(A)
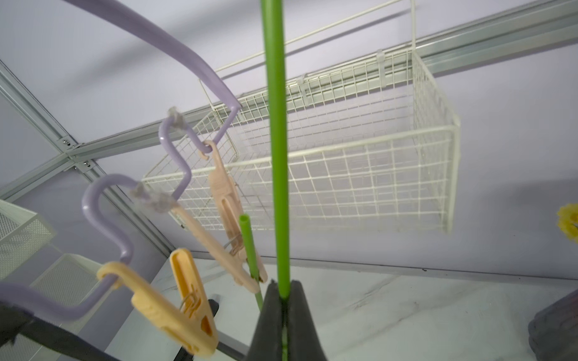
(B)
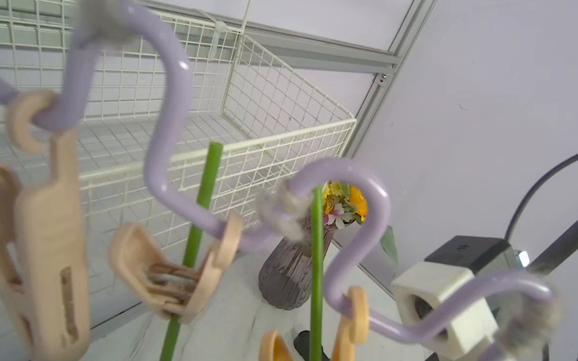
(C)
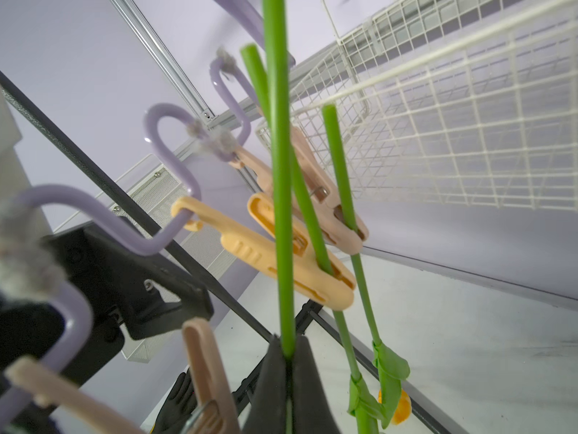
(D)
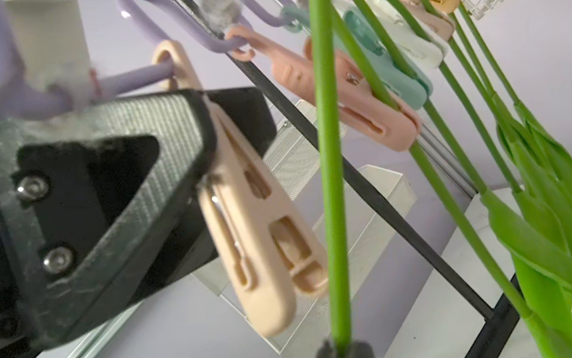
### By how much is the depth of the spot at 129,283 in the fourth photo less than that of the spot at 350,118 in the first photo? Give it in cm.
16.5 centimeters.

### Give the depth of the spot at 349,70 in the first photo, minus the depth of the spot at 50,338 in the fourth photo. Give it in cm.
10.4 centimeters.

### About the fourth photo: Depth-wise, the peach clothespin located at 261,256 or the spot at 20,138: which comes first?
The peach clothespin located at 261,256.

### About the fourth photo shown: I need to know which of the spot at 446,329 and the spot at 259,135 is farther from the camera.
The spot at 446,329.

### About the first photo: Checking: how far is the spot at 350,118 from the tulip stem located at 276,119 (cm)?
Approximately 26.3 centimeters.

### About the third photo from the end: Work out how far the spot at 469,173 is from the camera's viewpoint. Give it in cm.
Approximately 63.0 centimeters.

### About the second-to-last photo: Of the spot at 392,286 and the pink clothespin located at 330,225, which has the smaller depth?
The pink clothespin located at 330,225.

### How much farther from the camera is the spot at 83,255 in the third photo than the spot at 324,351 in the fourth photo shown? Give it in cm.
2.9 centimeters.

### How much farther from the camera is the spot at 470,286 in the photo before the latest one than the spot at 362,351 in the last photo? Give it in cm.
31.3 centimeters.

